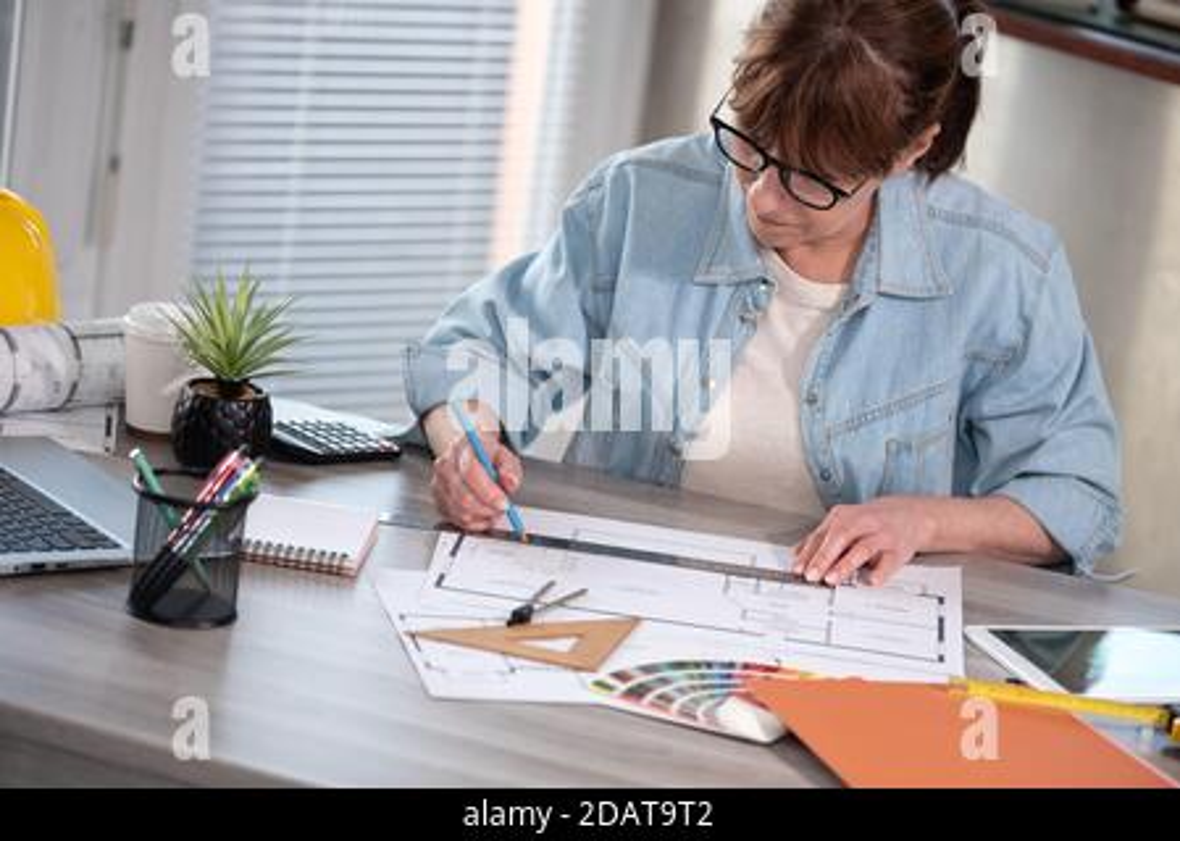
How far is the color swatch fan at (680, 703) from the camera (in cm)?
207.5
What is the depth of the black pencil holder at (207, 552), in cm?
210.7
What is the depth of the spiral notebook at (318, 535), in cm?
228.9
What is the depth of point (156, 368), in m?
2.561
